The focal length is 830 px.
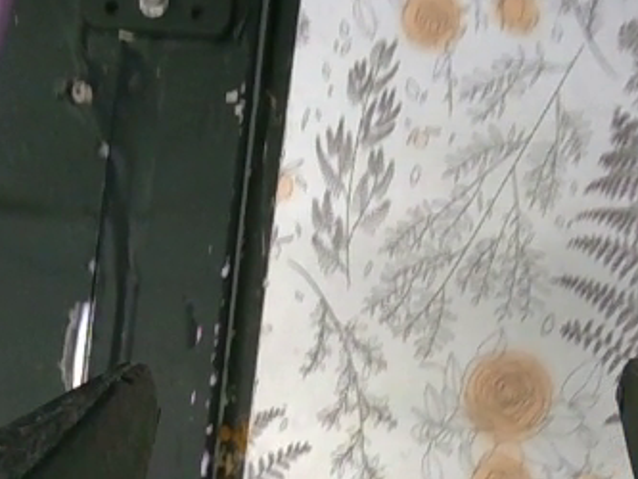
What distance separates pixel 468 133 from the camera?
37.6 cm

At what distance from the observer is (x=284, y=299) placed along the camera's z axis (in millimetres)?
379

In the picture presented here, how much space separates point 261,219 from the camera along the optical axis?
38.4 centimetres

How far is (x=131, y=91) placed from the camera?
39.5cm

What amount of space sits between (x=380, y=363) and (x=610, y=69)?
0.555ft

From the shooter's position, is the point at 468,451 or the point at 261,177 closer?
the point at 468,451

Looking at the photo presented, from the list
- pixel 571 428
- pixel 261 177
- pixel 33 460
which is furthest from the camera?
pixel 261 177

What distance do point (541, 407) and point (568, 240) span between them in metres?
0.076

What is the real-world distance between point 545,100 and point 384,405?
0.512 feet

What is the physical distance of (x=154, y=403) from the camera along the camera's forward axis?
0.156 m

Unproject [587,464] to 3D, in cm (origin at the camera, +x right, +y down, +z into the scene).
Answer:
(11.9, 10.0, 35.5)

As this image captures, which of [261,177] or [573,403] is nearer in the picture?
[573,403]

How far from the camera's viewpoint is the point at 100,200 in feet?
1.282

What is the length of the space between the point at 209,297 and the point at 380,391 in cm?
8.8

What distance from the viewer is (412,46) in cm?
38.3

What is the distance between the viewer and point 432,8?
1.259 ft

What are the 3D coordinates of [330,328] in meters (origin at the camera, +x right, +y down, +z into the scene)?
(0.006, 0.041, 0.375)

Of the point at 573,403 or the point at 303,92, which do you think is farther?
the point at 303,92

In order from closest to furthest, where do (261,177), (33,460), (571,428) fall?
1. (33,460)
2. (571,428)
3. (261,177)

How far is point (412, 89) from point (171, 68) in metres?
0.112

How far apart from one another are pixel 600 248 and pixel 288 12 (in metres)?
0.180

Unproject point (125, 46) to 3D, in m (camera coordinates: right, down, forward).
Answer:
(-0.088, -0.089, 0.398)

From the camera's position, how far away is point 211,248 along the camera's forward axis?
1.262ft
